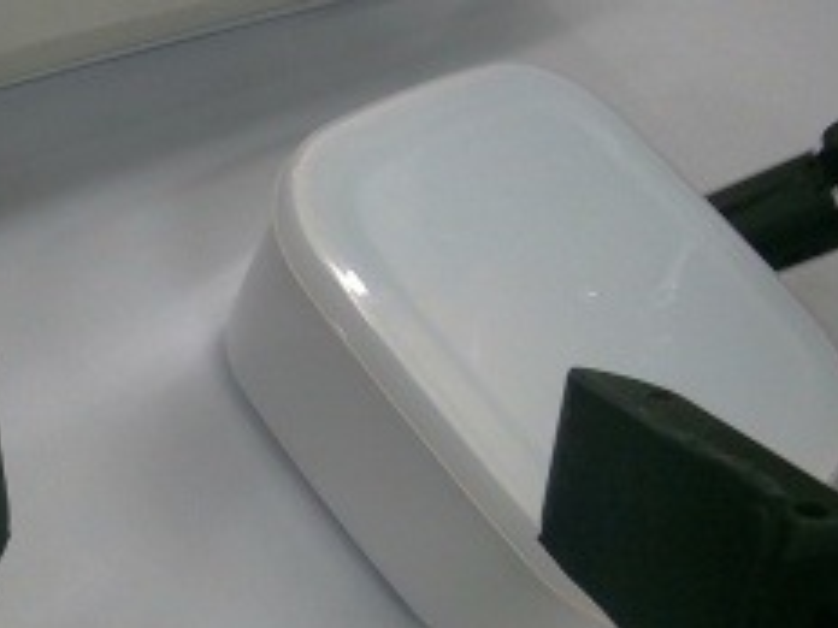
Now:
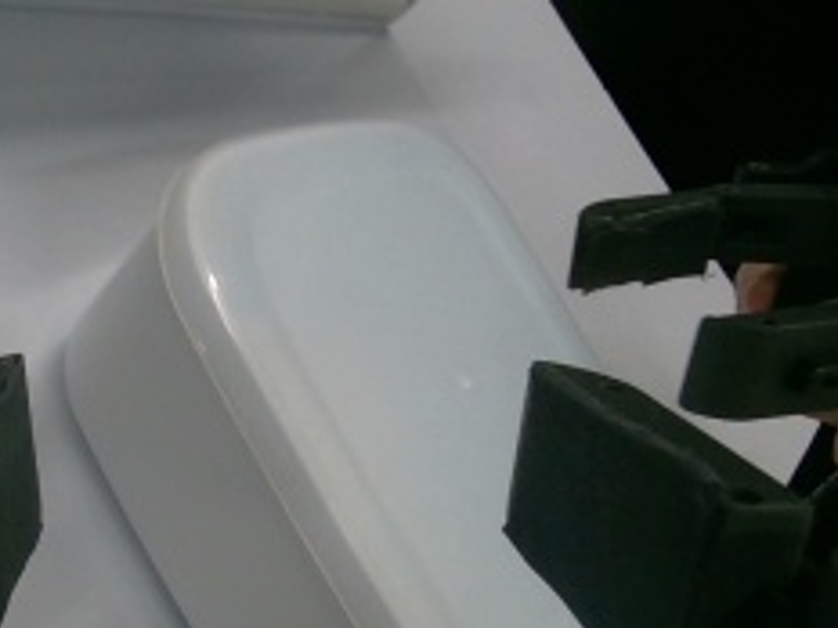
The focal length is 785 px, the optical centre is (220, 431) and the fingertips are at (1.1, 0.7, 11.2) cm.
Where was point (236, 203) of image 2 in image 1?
[340, 176]
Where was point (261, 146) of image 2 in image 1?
[365, 117]
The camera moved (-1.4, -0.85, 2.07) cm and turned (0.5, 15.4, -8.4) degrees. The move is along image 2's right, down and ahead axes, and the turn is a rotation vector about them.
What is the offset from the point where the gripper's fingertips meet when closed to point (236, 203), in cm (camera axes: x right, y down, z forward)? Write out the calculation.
In image 1: (340, 176)
Lens distortion: small
Without the rotation = (340, 176) rotated by (-0.5, -15.4, 8.4) degrees = (163, 191)
Disparity in x = 163 − 236 = -73 px
Pixels from centre = 163 − 220 = -57 px
Depth = (focal length × move right − pixels from centre × move ahead) ÷ disparity = (785 × (-1.4) − (-57) × 2.07) ÷ (-73) = (-1099 − (-117.99)) ÷ (-73) = -981.01 ÷ (-73) = 13.4 cm
Right of the camera = (x − centre x) × depth ÷ focal length = (236 − 220) × 13.4 ÷ 785 = 0.3 cm
Down from the camera = (y − centre y) × depth ÷ focal length = (203 − 431) × 13.4 ÷ 785 = -3.9 cm
From the fingertips = (right, down, depth) − fingertips = (0.3, -3.9, 13.4) − (1.1, 0.7, 11.2) = (-0.8, -4.6, 2.2) cm
If I closed now, would that point be between the fingertips? no
